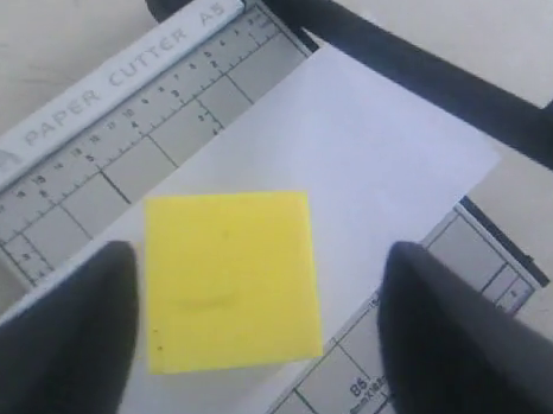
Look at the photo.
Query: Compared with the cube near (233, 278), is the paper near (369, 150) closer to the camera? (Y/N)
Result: N
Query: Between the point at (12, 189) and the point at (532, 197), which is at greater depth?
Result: The point at (532, 197)
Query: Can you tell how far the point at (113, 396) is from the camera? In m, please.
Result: 0.109 metres
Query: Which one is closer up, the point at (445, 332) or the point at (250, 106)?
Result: The point at (445, 332)
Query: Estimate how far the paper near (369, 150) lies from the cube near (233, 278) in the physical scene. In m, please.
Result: 0.112 metres
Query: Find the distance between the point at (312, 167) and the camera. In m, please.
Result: 0.282 metres
